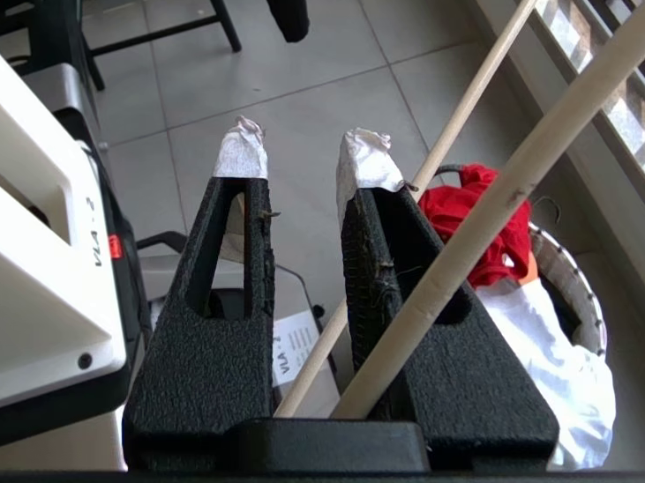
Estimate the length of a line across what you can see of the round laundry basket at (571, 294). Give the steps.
True span ≈ 20.0 cm
Opposite edges: (539, 227), (603, 358)
Apparent span = √((603 - 539)² + (358 - 227)²) = 146 px
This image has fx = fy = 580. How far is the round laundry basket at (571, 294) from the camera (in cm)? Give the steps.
Distance from the camera = focal length · true span / apparent span = 580 · 20.0 / 146 = 79.5 cm
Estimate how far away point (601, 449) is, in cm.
73.8
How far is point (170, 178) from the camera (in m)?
1.463
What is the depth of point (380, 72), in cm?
148.6
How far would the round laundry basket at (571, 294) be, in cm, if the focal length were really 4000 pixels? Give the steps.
Distance from the camera = focal length · true span / apparent span = 4000 · 20.0 / 146 = 547.9 cm
